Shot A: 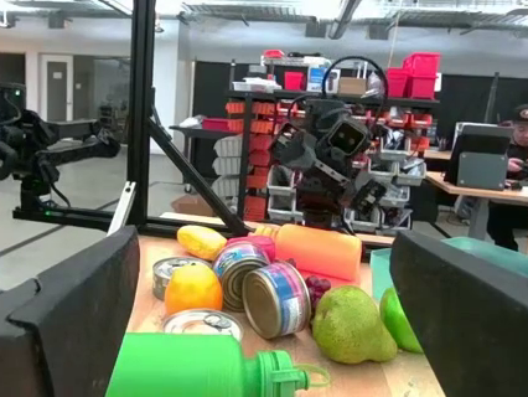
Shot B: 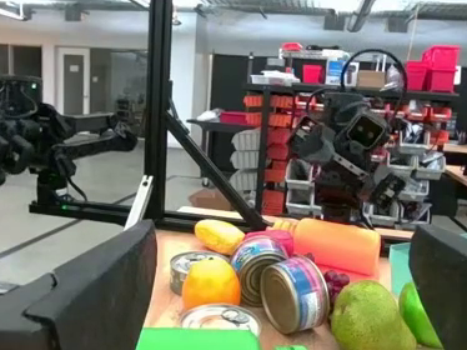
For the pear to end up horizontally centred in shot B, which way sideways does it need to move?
left
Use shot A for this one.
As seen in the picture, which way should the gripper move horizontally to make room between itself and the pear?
left
